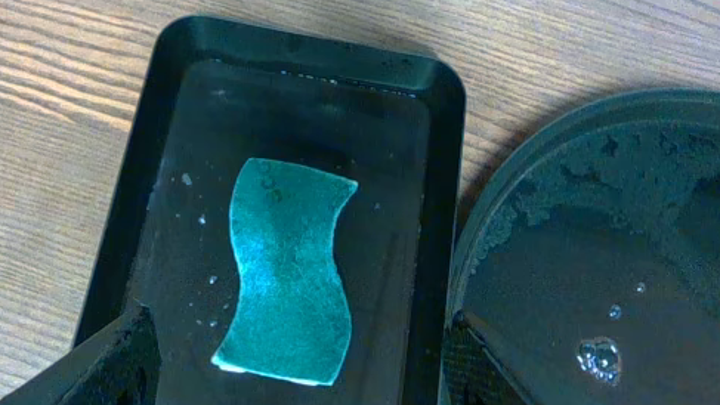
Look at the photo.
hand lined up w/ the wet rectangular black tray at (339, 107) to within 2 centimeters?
No.
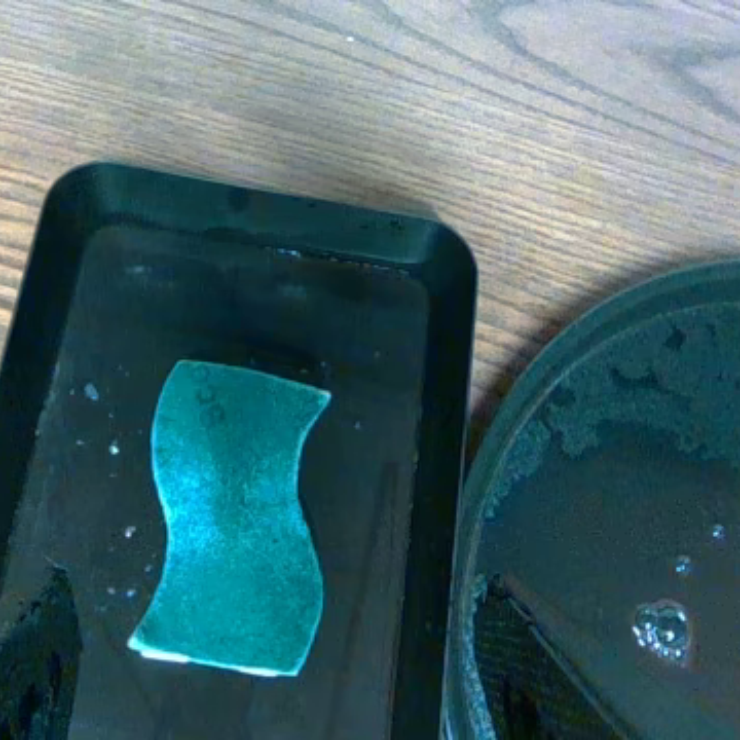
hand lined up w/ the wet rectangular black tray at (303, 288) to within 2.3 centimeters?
No.
